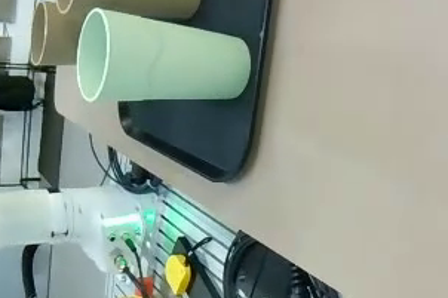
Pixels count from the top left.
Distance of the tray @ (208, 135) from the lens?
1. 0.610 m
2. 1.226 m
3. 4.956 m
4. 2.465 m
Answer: 1. 0.610 m
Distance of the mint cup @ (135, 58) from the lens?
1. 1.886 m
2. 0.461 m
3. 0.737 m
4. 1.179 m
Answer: 2. 0.461 m
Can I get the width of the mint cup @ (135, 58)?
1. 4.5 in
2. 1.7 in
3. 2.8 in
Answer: 3. 2.8 in
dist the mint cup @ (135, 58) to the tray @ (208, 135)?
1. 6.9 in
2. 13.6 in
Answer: 1. 6.9 in
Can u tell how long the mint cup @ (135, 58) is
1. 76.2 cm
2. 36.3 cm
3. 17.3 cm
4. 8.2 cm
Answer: 3. 17.3 cm
